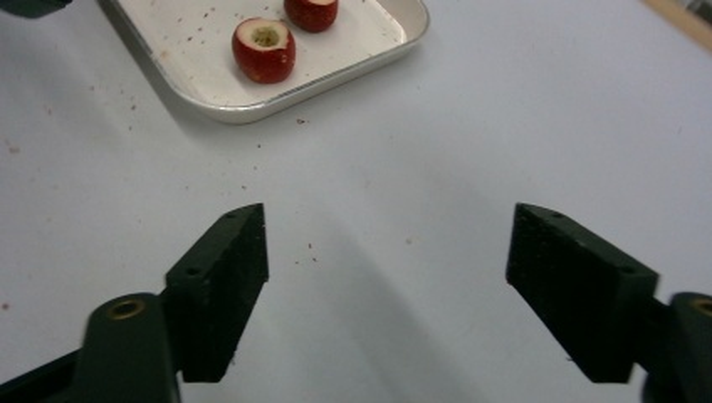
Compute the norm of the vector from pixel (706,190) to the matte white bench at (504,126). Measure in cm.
12.7

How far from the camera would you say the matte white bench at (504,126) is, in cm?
20.8

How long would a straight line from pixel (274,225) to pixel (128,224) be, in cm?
5.7

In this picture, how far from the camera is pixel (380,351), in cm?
14.1

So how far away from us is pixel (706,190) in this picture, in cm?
21.4

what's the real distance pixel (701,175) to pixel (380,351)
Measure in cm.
22.7

